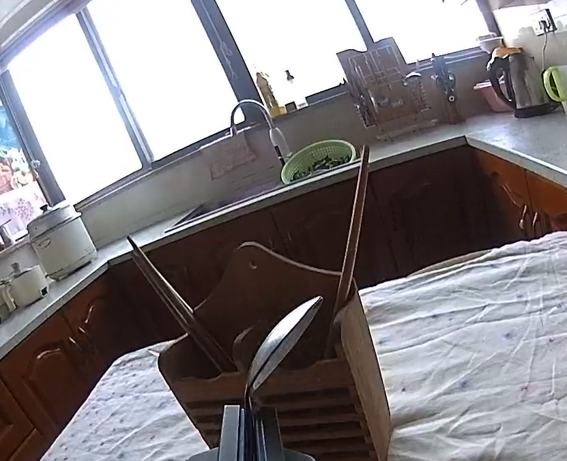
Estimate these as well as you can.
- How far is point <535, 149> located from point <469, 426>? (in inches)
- 29.9 inches
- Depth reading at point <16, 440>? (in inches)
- 35.7 inches
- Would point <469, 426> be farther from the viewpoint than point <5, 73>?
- no
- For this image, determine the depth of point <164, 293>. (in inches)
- 13.4 inches
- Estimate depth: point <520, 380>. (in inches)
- 12.1 inches
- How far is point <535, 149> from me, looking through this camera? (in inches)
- 32.1 inches
